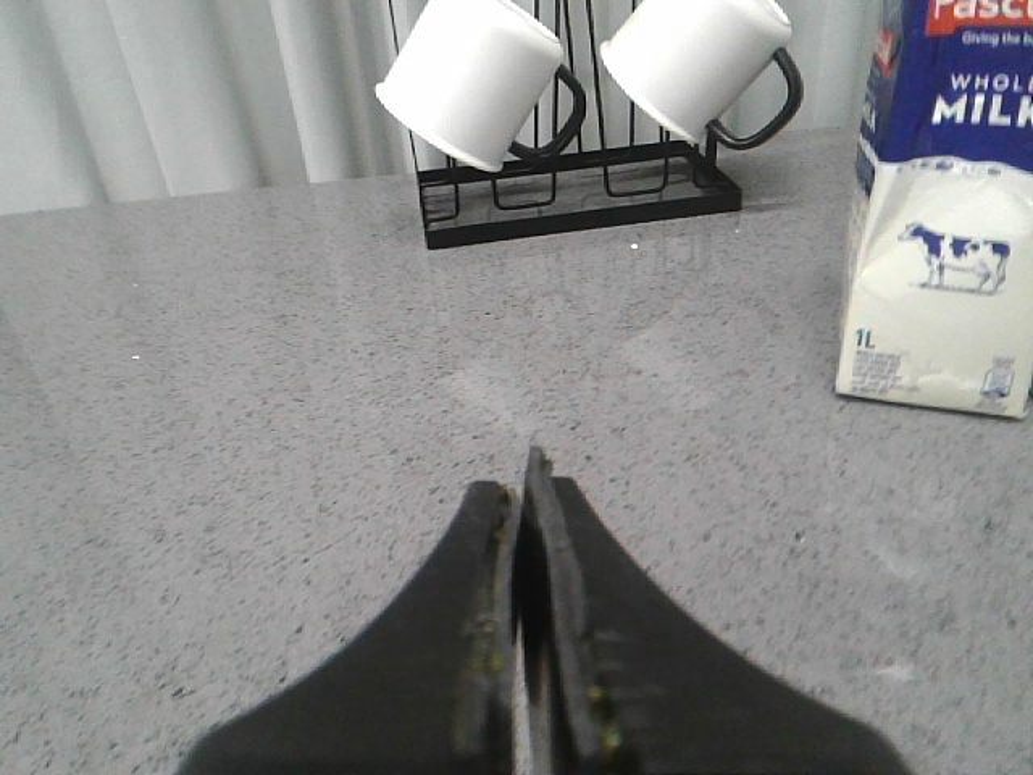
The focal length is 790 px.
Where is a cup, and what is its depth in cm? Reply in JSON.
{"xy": [475, 65], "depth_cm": 46.3}
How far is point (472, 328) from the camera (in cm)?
45.6
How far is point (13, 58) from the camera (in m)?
0.61
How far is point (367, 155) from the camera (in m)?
0.69
